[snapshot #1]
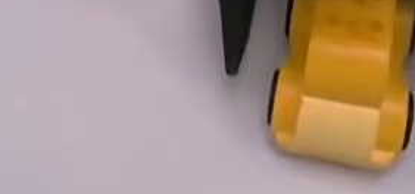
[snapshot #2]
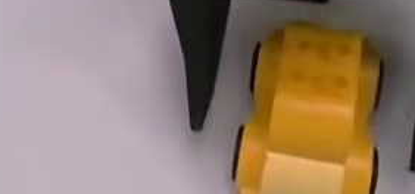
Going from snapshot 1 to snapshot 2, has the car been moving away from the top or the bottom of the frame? the top
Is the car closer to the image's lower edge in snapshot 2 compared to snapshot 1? yes
